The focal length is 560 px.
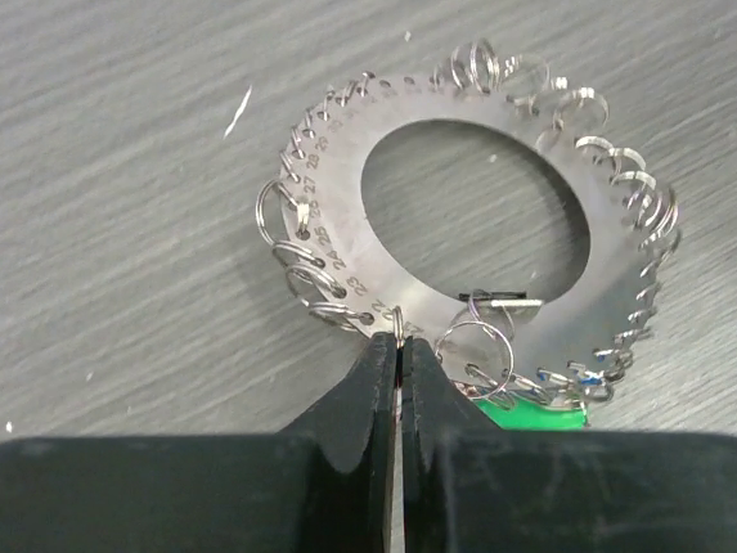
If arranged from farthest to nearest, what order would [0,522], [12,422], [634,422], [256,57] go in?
[256,57]
[12,422]
[634,422]
[0,522]

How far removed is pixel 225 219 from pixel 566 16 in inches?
6.94

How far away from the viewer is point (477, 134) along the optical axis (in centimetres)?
23.6

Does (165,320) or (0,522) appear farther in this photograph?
(165,320)

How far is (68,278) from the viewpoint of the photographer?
24.0cm

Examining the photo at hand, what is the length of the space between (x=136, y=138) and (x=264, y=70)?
64 mm

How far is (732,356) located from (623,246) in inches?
2.38

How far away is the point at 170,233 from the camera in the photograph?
9.46 inches

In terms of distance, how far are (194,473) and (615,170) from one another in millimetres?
220

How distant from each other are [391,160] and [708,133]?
135 millimetres

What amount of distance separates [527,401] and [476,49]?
0.150m

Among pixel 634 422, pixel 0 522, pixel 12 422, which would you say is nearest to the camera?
pixel 0 522

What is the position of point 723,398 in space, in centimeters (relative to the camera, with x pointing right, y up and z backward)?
(13.6, -4.7, -20.2)

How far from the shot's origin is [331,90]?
0.248m

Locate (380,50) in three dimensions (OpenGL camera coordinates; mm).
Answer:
(6, 101, -250)

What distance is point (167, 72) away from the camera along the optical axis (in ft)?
0.848

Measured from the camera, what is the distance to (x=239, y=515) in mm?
32

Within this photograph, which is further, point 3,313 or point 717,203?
point 3,313

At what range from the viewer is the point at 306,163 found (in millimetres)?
223

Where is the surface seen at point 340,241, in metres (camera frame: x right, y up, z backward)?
(-0.010, 0.014, -0.216)

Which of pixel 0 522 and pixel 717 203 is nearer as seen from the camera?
pixel 0 522

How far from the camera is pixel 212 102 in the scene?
0.829 ft

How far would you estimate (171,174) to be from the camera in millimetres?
247
